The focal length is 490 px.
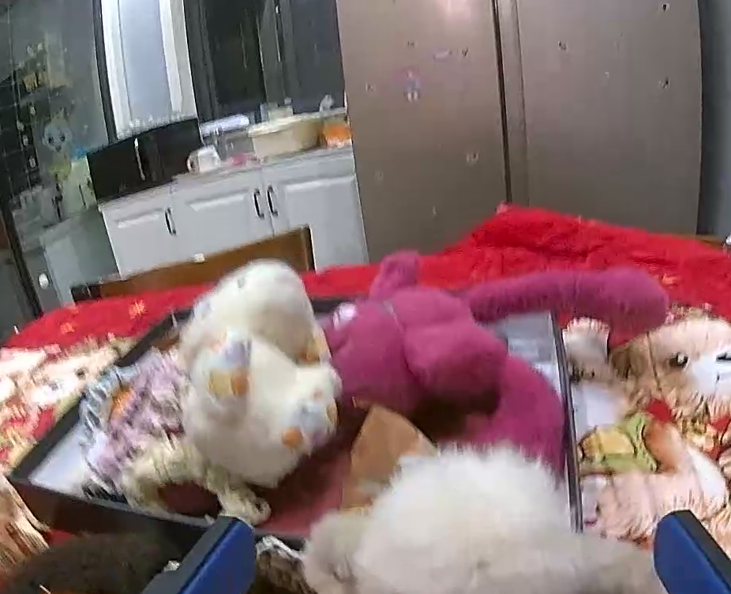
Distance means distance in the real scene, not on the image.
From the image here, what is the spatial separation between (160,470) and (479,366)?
149mm

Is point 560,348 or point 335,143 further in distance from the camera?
point 335,143

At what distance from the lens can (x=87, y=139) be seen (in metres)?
2.067

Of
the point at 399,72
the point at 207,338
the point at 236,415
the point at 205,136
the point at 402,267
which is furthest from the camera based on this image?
the point at 205,136

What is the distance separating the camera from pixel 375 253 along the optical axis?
134.3cm

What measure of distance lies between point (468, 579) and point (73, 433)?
302 millimetres

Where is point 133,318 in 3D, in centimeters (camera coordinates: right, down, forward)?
(-27.1, 1.5, 52.1)

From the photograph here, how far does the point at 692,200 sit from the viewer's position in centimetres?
102.4

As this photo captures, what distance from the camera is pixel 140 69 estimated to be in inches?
82.22

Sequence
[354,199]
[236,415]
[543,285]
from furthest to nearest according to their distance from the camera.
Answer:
[354,199]
[543,285]
[236,415]

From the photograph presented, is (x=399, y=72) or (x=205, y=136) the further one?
(x=205, y=136)

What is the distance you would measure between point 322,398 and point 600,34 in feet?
3.762

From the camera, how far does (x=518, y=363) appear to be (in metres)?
0.229

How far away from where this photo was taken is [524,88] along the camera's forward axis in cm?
105.5

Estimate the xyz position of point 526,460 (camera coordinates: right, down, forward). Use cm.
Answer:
(3.9, 4.0, 10.9)

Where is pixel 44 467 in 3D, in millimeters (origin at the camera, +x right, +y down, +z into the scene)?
(-217, 97, 254)

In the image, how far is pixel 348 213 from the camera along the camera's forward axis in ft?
5.727

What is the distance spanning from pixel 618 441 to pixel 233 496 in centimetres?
18.9

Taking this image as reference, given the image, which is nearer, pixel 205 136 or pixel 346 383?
pixel 346 383

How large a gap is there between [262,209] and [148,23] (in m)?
1.295

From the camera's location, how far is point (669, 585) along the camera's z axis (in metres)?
0.078

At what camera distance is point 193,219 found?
190.2 cm

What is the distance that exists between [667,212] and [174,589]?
1296 millimetres
